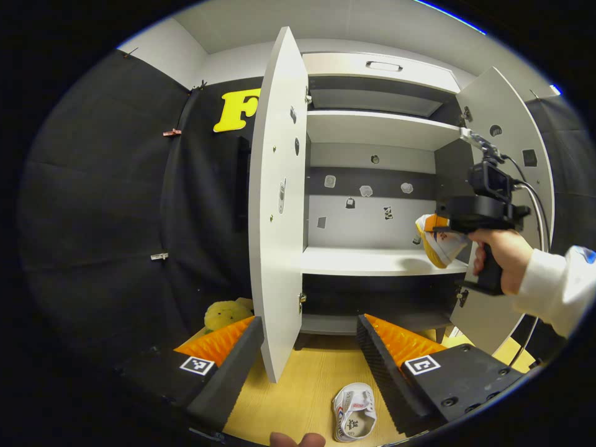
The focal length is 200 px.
**How far is the spot at (x=373, y=222) from where the picture was taken in centimeters? Leave out the unit.**
69.1

**Taking depth into account, what's the distance between the spot at (x=221, y=136) and the spot at (x=373, y=222) in centimeters? Leave out the unit.**
86.8

**At what distance from the camera does the spot at (x=246, y=176) appear in centimeters? Leave out the unit.**
89.3

**Estimate how far from the lens the spot at (x=162, y=297) is. (in centimeters) Leave out the unit.**
77.5

**From the camera's point of view, is the spot at (x=359, y=169) or the spot at (x=221, y=136) farther away?**
spot at (x=221, y=136)

**Quick one: depth of the spot at (x=344, y=223) in centimeters? Leave out the unit.**
71.1

**How far apart, point to point, are the spot at (x=344, y=223) and the spot at (x=246, y=176) in centimeters? Leave out the unit.**
52.2

